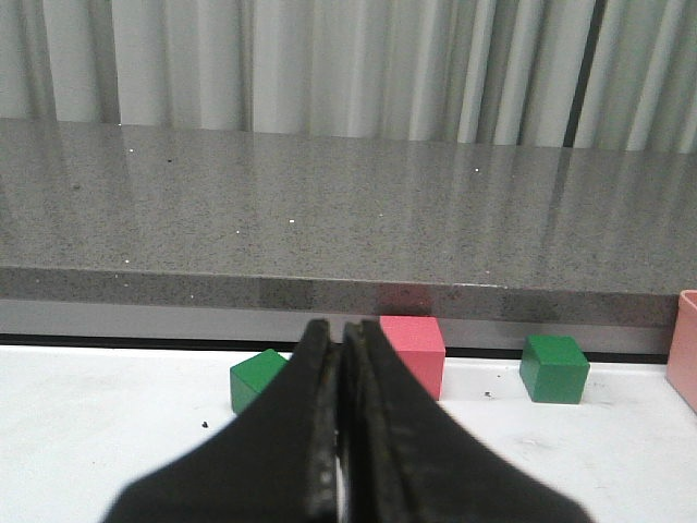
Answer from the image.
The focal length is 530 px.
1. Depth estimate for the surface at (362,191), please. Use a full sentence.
The surface at (362,191) sits 816 mm from the camera.
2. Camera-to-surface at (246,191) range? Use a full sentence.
The depth of the surface at (246,191) is 789 mm.
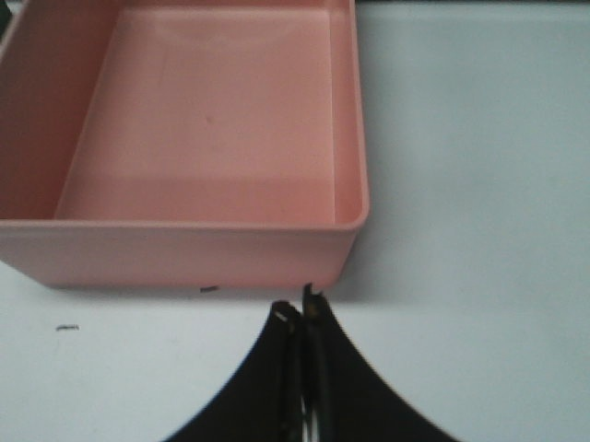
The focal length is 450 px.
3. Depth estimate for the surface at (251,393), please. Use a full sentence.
The surface at (251,393) sits 74 mm from the camera.
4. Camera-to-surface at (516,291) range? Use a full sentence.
The depth of the surface at (516,291) is 324 mm.
